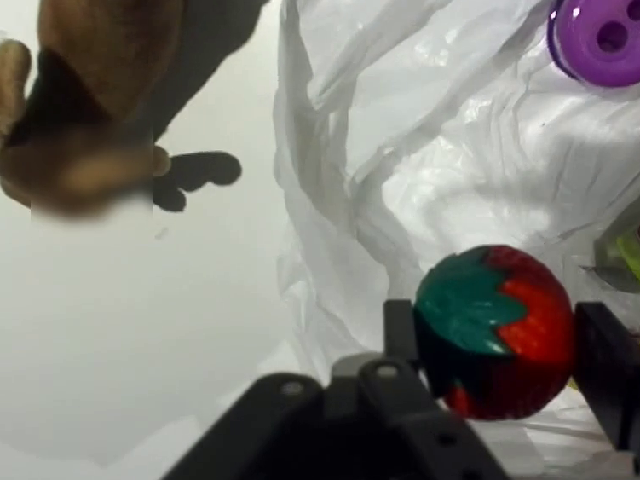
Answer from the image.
> Estimate how far from the lens the strawberry @ (496, 331) is. (Unit: inches)
5.6 inches
> Estimate how far from the lens the spot at pixel (332, 308) is. (Unit: inches)
11.1 inches
> Estimate how far from the lens the spot at pixel (417, 137) is. (Unit: inches)
11.7 inches
> Estimate how far from the lens the spot at pixel (535, 234) is. (Unit: inches)
12.2 inches
> Estimate how far from the lens the spot at pixel (394, 46) is. (Unit: inches)
10.6 inches
> Estimate how far from the lens the spot at pixel (32, 406) is. (Unit: inches)
17.1 inches
> In the actual world, the spot at pixel (417, 137) is how far from the strawberry @ (496, 331)? (Unit: inches)
6.7 inches
